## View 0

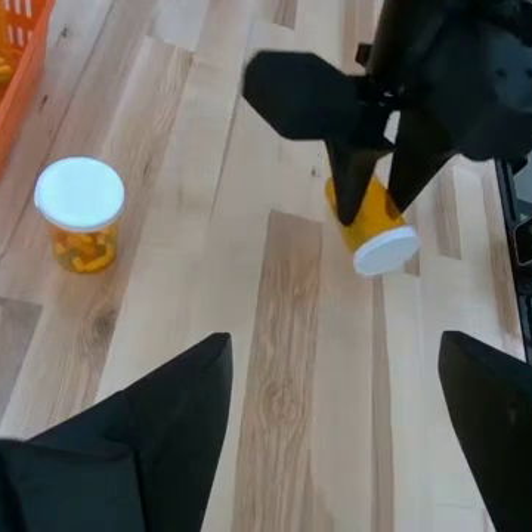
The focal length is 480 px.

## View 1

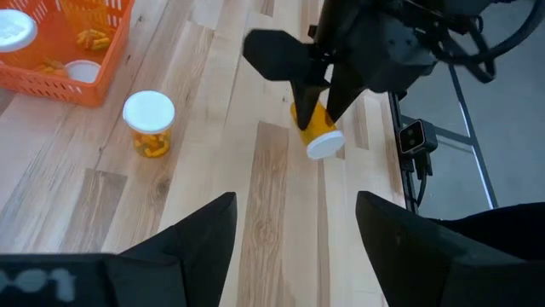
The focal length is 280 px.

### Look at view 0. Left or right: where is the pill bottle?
left

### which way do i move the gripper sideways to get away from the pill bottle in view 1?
right

